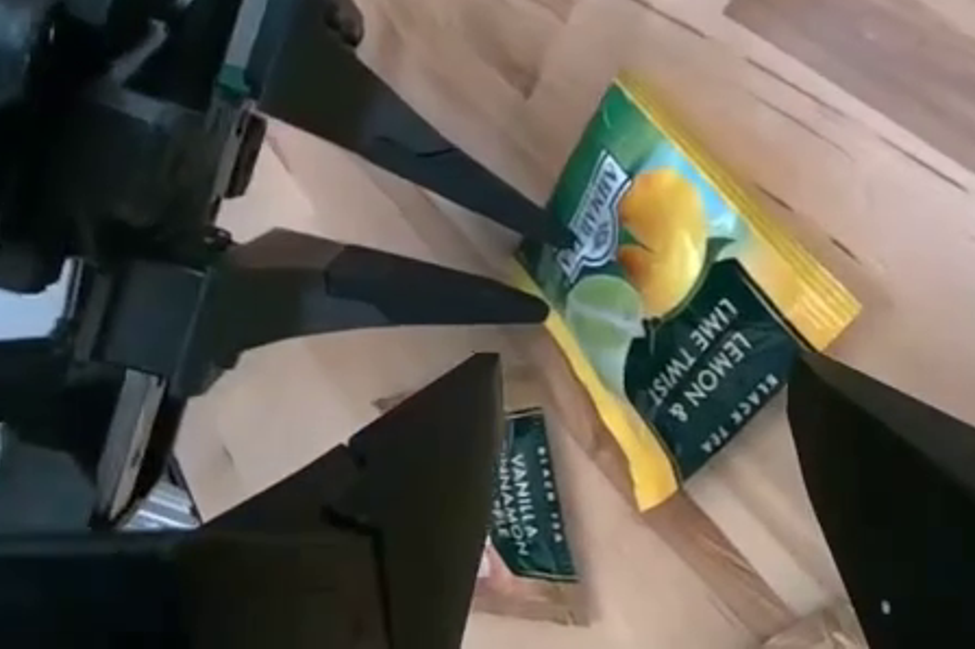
Q: Does the yellow-green lemon-and-lime tea packet lie left or right of the jaws? Format: JSON
A: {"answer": "right"}
Q: I need the approach-axis distance from the fingertips to the yellow-green lemon-and-lime tea packet. (Unit: millimeters) Roughly is fine. Format: JSON
A: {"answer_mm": 42}
